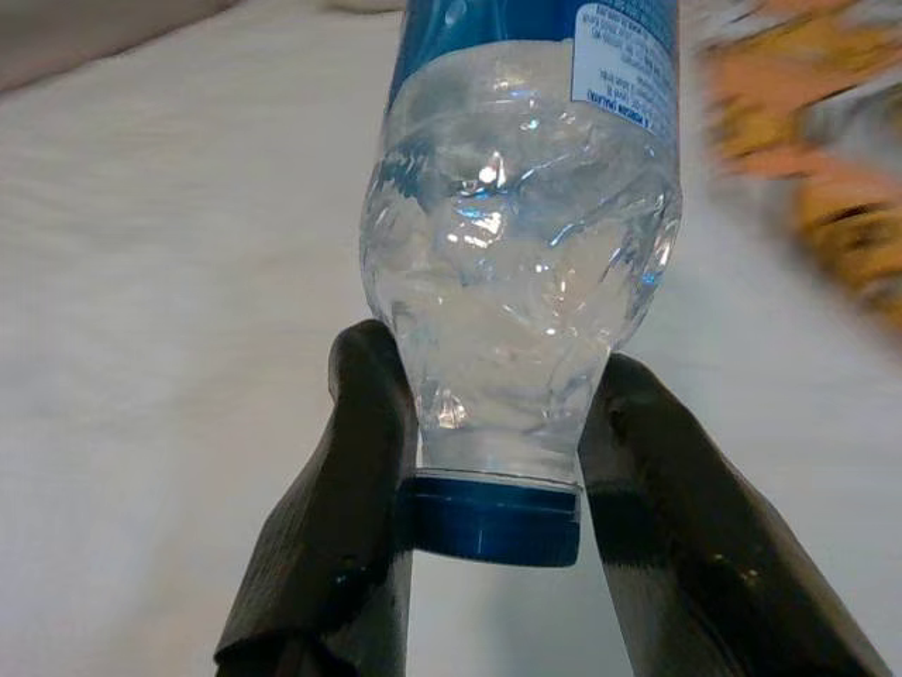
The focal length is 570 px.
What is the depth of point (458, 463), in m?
0.08
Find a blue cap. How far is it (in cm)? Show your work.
Pixel: (488, 518)
Edges: (488, 561), (497, 481)
Span in the image = sqrt((497 - 488)^2 + (561 - 481)^2) = 81 px
Real span: about 1.1 cm
Distance from the camera = focal length * real span / span in the image = 570 * 1.1 / 81 = 7.7 cm
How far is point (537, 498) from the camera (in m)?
0.08
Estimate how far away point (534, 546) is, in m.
0.08
